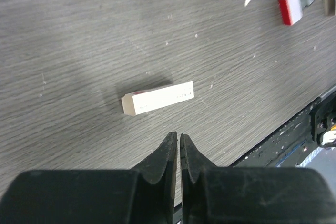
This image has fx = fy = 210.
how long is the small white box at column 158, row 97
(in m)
0.061 meters
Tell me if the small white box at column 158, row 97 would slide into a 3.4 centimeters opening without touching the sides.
yes
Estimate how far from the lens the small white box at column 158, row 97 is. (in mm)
157 millimeters
